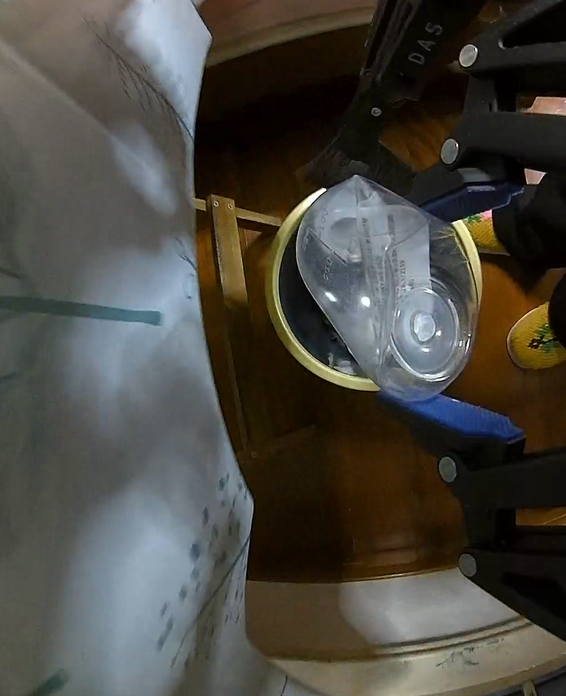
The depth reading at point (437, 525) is 525mm.
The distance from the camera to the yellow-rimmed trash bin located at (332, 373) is 347mm.
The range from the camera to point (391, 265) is 86mm.
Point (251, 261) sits 632mm from the camera.
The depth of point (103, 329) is 83mm.
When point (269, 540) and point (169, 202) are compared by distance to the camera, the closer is point (169, 202).
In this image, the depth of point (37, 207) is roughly 61mm.
